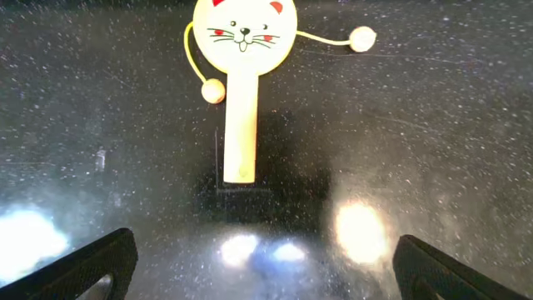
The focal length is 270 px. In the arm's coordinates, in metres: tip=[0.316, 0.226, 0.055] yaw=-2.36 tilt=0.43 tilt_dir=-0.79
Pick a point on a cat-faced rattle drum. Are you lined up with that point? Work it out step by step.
Cat-faced rattle drum: at (241, 37)
Where the gripper would land: (266, 206)
Gap right in the image ≈ -0.013 m
Gap up in the image ≈ 0.081 m
Image right, in the arm's axes = (cos(yaw), sin(yaw)) = (cos(-2.36), sin(-2.36)) = (-0.710, -0.704)
Image up, in the arm's axes = (-sin(yaw), cos(yaw)) = (0.704, -0.710)
Move = gap right × image right + gap up × image up = -0.013 × (-0.710, -0.704) + 0.081 × (0.704, -0.710) = (0.066, -0.048) m
New position = tip + move = (0.316, 0.226) + (0.066, -0.048) = (0.382, 0.178) m
Length of the move = √(0.066² + (-0.048)²) = 0.082 m
Lined up (within 0.02 m)? 0.082 ≥ 0.02, so no
